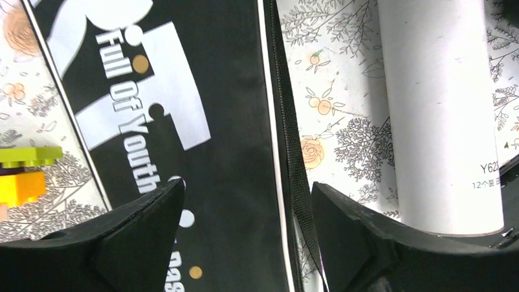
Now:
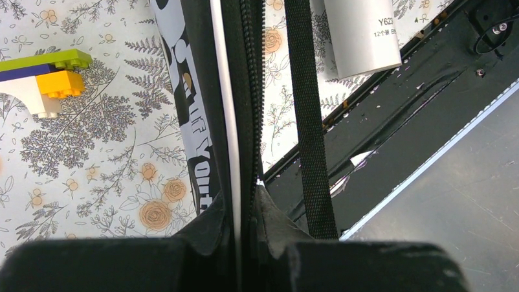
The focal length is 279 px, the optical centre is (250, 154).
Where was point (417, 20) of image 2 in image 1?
[507, 145]
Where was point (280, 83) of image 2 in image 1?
hidden
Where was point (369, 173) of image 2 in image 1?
out of view
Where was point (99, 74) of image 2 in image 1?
[69, 173]
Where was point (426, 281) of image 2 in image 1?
on the gripper
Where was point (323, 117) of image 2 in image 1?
hidden
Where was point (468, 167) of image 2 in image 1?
out of view
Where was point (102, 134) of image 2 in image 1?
hidden
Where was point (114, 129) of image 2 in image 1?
hidden
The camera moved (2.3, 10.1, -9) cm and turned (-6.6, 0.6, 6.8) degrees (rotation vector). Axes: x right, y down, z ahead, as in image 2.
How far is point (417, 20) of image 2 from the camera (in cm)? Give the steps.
In image 1: (507, 145)
Lens distortion: small
Without the rotation = (507, 145) rotated by (6.6, -0.6, -6.8) degrees = (501, 82)
Parallax in x = 501 - 417 = 84 px
Pixels from centre = 501 - 250 = 251 px
Depth = (focal length × move right - pixels from centre × move ahead) / parallax = (279 × 2.3 - 251 × (-9)) / 84 = (641.7 - (-2259)) / 84 = 2900.7 / 84 = 34.5 cm
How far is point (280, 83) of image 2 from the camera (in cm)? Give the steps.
In image 1: hidden, so can't triangulate
Depth by eye ≈ 33.8 cm
